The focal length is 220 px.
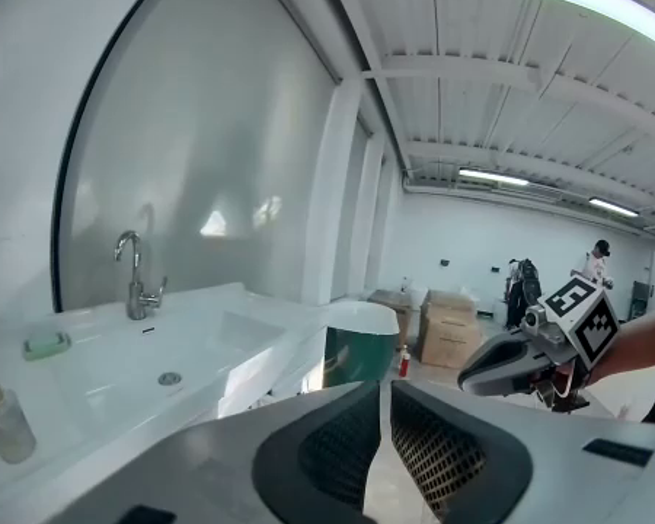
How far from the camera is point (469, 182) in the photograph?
12.326 feet

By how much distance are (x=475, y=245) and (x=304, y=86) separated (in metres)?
4.074

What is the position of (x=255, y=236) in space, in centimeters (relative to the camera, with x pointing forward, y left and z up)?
(130.8, 42.5, 14.9)

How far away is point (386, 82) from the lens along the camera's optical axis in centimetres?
187.1

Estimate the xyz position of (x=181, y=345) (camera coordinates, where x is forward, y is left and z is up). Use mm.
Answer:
(593, 438, -235)

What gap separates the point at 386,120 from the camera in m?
2.756

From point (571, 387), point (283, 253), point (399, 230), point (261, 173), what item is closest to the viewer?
point (571, 387)

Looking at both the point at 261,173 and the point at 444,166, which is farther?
the point at 444,166

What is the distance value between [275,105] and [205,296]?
45.90 inches

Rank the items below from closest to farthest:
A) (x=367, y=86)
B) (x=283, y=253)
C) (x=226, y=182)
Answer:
(x=226, y=182) → (x=283, y=253) → (x=367, y=86)

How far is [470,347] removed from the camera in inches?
63.12

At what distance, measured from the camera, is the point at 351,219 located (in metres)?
2.742

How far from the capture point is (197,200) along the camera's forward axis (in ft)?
3.072

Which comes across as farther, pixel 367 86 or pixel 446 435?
pixel 367 86

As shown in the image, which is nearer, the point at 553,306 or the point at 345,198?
the point at 553,306

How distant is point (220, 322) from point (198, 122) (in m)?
0.831

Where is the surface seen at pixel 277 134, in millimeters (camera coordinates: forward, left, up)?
(1322, 343, 800)

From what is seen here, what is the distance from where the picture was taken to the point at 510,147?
2.354m

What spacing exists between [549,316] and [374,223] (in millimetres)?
3518

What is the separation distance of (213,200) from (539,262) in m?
5.151

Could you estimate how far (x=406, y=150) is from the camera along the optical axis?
3.339 meters

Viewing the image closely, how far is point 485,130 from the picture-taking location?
89.03 inches

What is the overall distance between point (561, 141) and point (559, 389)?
3.528m
